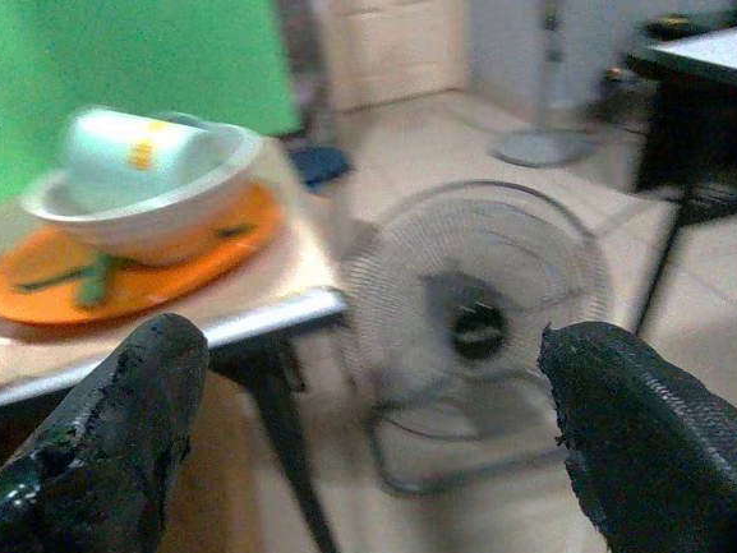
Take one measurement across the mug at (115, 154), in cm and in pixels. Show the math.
Actual span ≈ 9.7 cm
Endpoints: (66, 168), (206, 130)
Apparent span = √((206 − 66)² + (168 − 130)²) = 145 px
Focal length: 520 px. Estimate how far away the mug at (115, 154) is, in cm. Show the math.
Distance = focal length × actual span / apparent span = 520 × 9.7 / 145 = 34.8 cm
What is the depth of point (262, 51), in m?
0.538
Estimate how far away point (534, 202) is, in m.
0.765
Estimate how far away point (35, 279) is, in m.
0.386
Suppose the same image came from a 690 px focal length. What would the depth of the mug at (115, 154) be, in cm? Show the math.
Distance = focal length × actual span / apparent span = 690 × 9.7 / 145 = 46.2 cm
